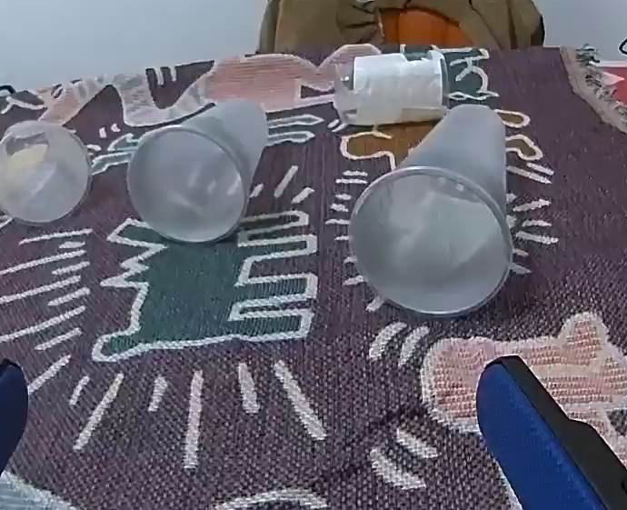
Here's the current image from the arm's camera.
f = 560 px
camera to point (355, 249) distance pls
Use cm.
Its depth is about 30.5 centimetres.

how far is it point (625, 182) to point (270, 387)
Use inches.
Close to 12.5 inches.

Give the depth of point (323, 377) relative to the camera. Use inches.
Close to 11.1 inches.

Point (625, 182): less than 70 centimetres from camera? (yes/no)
yes

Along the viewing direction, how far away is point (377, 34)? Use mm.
The depth is 1151 millimetres.

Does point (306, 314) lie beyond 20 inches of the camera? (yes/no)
no

